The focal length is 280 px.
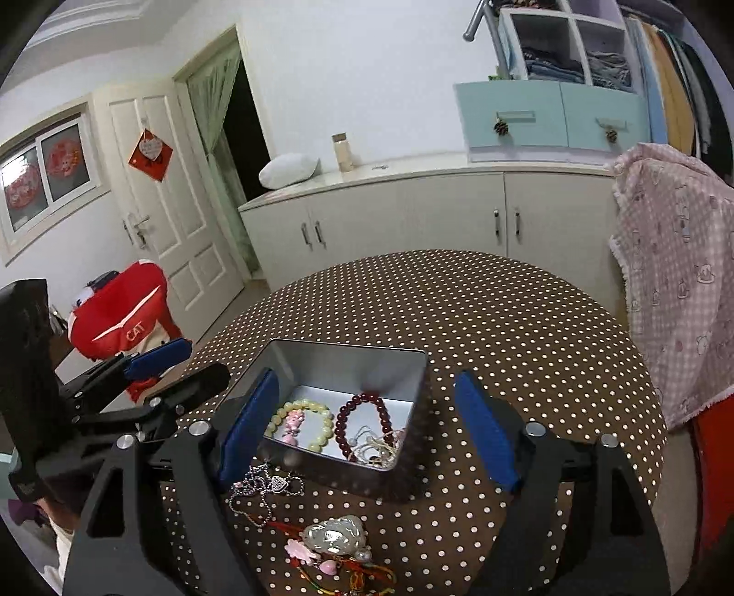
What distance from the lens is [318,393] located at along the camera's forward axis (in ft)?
0.861

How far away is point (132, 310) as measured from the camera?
0.749 m

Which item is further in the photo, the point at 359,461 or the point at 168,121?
the point at 168,121

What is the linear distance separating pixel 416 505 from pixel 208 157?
8.286 feet

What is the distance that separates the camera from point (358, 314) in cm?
36.5

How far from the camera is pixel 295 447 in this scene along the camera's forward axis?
0.146 meters

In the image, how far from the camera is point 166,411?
102mm

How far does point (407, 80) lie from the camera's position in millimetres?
1007

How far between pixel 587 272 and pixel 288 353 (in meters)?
1.011

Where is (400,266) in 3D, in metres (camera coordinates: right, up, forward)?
(0.055, 0.053, 0.448)

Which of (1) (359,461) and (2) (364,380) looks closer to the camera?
(1) (359,461)

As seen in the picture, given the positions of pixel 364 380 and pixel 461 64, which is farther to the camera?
pixel 461 64

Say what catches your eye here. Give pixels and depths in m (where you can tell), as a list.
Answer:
- silver metal tin (413, 367): 0.204 m
- red-covered chair (119, 326)
- pale chain (376, 447)
- dark red bead bracelet (363, 413)
- silver chain necklace (262, 488)
- pale green bead bracelet (321, 422)

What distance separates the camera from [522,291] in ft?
1.049

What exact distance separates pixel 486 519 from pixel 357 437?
0.404 feet

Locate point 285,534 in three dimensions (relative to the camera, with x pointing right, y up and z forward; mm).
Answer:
(-59, -172, 148)

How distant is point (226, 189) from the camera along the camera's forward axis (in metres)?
2.078

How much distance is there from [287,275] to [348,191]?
1.820 ft
